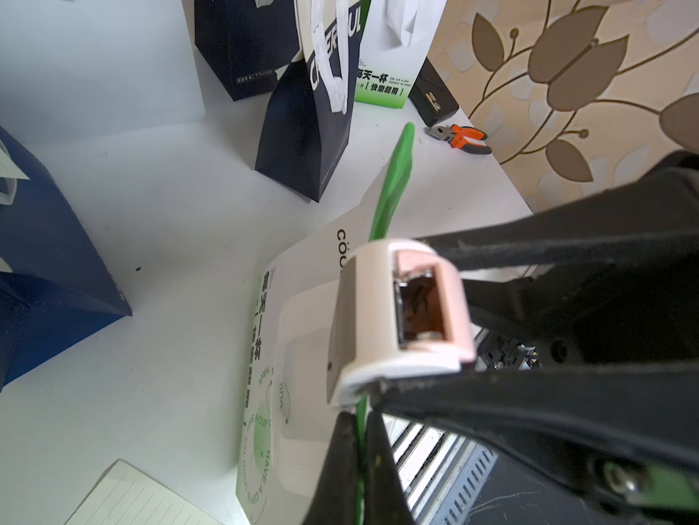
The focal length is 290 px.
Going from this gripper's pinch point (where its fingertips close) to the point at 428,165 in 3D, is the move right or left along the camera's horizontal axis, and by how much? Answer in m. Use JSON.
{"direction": "right", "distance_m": 0.145}

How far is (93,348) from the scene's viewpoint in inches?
11.44

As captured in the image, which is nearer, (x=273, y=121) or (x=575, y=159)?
(x=273, y=121)

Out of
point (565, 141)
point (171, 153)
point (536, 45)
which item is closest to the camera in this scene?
point (171, 153)

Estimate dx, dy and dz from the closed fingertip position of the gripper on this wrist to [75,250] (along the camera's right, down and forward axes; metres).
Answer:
(-0.233, -0.060, 0.160)

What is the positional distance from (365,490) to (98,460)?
326 mm

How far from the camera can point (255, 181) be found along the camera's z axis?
40.3 centimetres

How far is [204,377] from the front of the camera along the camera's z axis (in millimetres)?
316

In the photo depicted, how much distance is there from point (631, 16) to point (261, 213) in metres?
0.64

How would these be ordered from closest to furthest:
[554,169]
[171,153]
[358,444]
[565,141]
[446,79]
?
1. [358,444]
2. [171,153]
3. [565,141]
4. [554,169]
5. [446,79]

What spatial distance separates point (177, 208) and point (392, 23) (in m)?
0.38

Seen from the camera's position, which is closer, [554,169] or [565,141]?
[565,141]

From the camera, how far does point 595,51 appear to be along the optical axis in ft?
1.62

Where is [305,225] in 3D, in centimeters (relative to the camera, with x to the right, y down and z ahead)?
(-6.1, -4.7, 41.1)

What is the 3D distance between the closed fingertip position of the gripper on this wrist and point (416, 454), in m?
0.34

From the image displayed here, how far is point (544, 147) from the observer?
2.031 ft

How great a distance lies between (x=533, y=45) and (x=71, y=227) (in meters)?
0.76

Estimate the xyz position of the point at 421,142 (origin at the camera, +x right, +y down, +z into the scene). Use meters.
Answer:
(0.138, -0.212, 0.551)

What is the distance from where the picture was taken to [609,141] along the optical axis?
1.753 feet

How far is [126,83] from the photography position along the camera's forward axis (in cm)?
32.8

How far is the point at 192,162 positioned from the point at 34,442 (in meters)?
0.29

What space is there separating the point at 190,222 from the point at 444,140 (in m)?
0.48

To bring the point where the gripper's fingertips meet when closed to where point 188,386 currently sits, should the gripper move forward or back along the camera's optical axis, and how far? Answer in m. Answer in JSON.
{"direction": "forward", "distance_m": 0.213}

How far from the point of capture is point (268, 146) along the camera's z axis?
0.36m

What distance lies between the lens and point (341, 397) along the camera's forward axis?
0.09 m

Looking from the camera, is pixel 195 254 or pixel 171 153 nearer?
pixel 195 254

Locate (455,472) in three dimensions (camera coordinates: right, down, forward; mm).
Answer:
(141, 261, 383)
